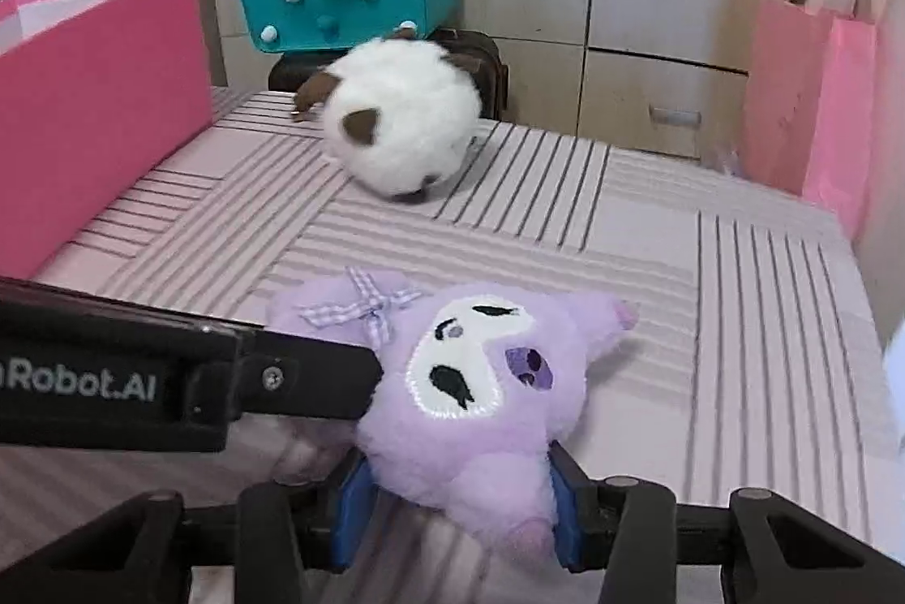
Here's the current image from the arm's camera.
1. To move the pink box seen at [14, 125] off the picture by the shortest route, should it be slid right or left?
left
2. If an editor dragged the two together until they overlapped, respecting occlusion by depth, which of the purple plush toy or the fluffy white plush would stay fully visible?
the purple plush toy
